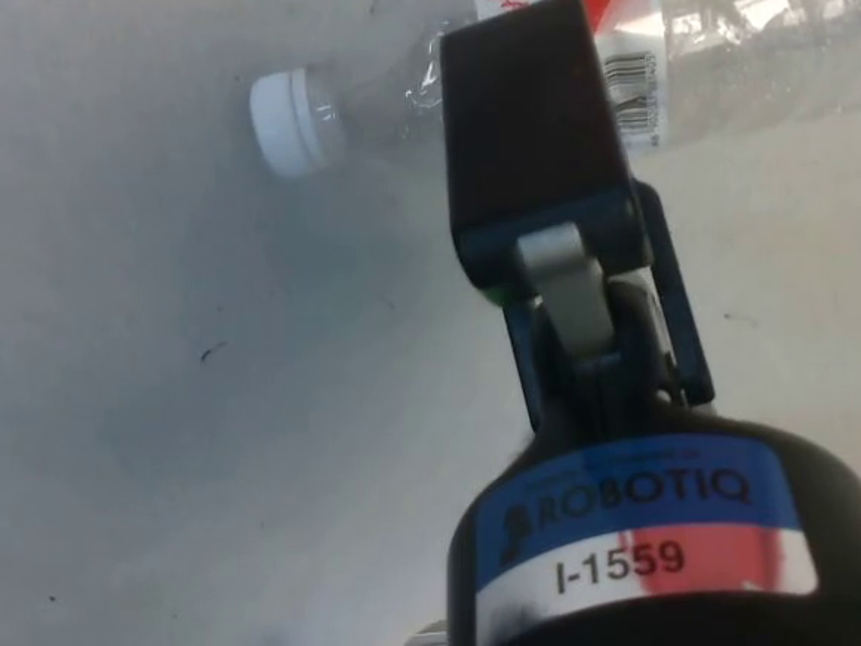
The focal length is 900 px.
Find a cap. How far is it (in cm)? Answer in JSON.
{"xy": [289, 120], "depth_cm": 26.9}
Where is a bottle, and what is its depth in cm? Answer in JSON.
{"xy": [787, 24], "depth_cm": 24.7}
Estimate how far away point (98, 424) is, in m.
0.405
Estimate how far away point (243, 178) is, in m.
0.328
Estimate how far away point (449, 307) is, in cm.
37.9
